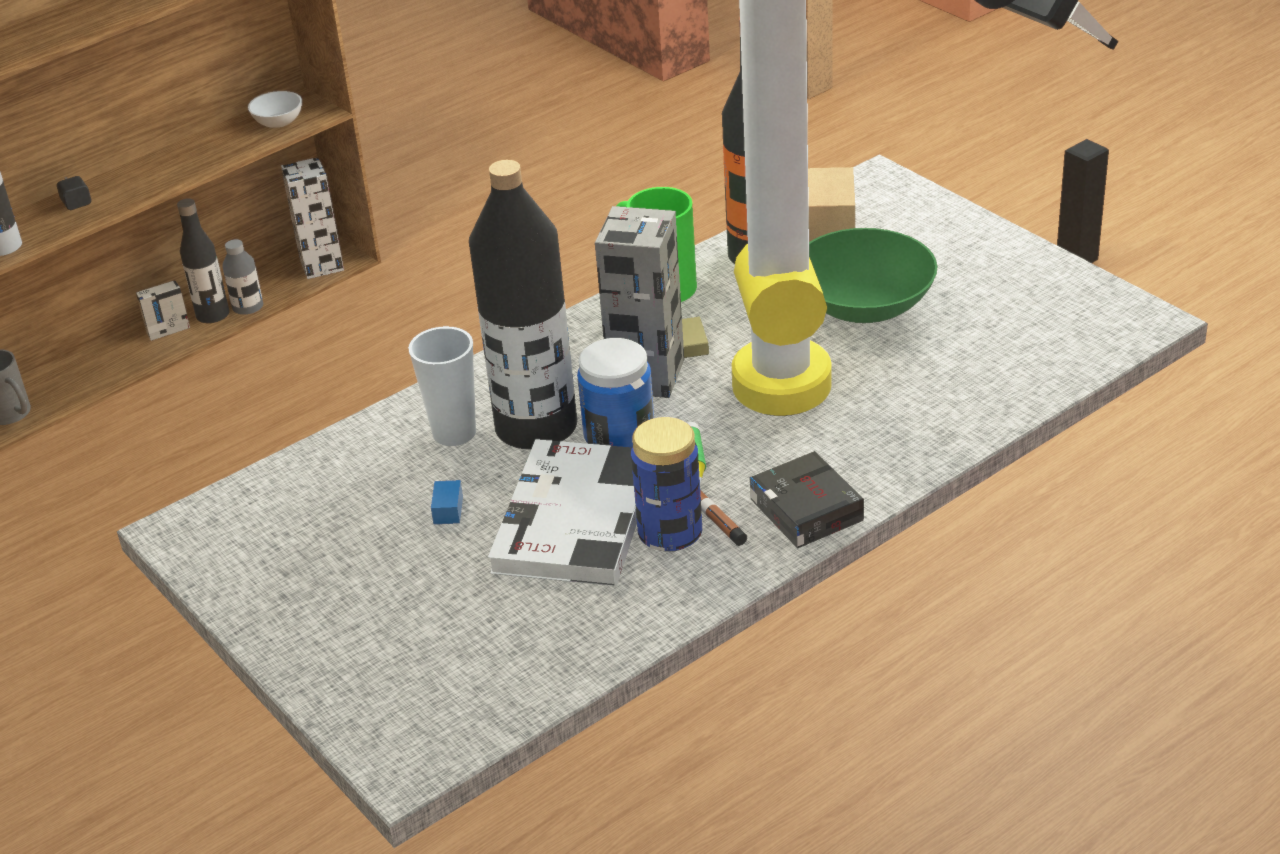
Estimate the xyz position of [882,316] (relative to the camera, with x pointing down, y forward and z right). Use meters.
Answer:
(-0.120, 2.094, 0.264)

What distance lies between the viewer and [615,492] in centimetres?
190.1

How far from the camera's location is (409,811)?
1622mm

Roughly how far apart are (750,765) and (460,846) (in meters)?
0.393

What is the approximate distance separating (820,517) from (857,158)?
6.593 ft

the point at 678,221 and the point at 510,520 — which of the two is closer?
the point at 510,520

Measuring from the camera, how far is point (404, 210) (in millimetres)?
3695

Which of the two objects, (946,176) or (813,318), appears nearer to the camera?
(813,318)

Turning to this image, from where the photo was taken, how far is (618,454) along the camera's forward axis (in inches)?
76.68

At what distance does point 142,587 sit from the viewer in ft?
9.464

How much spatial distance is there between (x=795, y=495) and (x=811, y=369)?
7.85 inches

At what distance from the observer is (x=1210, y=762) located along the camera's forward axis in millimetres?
2485

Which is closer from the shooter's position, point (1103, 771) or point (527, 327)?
point (527, 327)

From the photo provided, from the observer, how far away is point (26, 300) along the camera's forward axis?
3.257 m

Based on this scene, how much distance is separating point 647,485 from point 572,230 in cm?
184.7

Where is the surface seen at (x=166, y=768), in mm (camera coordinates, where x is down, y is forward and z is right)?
(460, 2592, -638)

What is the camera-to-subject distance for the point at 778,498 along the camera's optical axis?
1865 millimetres
